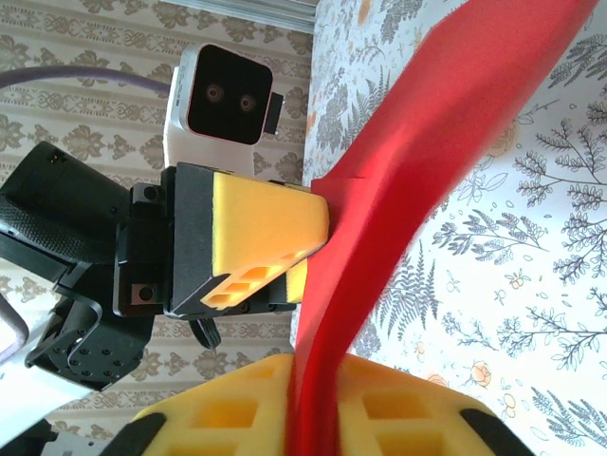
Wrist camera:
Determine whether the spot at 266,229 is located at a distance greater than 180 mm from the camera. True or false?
false
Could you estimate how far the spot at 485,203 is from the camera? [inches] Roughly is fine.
Estimated at 10 in.
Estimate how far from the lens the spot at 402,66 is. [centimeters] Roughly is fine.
I'd say 39 cm.
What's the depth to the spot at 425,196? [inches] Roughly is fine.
The spot at 425,196 sits about 3 in away.
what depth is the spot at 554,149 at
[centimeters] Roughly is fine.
Maybe 21 cm.
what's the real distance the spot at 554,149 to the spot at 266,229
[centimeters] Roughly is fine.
It's about 18 cm.
